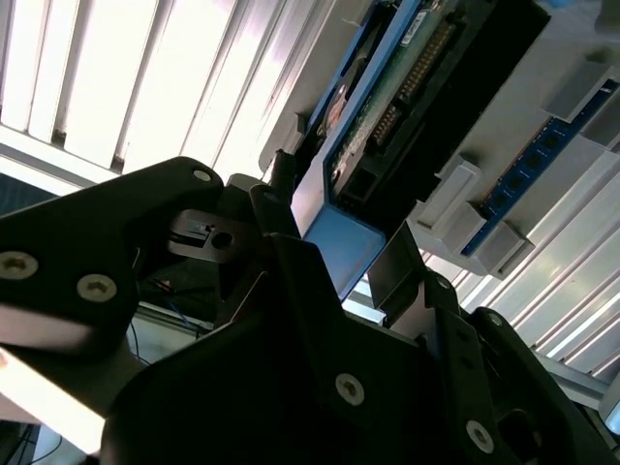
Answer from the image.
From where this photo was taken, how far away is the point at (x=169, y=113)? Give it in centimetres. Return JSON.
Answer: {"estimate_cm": 25}
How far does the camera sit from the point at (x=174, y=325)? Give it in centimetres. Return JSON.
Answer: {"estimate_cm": 124}
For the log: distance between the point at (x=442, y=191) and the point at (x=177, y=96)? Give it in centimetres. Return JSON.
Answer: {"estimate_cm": 19}
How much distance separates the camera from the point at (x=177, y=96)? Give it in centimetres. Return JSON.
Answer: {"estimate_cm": 24}
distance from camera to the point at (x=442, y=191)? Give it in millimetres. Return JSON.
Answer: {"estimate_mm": 263}
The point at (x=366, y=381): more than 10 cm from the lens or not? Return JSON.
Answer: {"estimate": false}
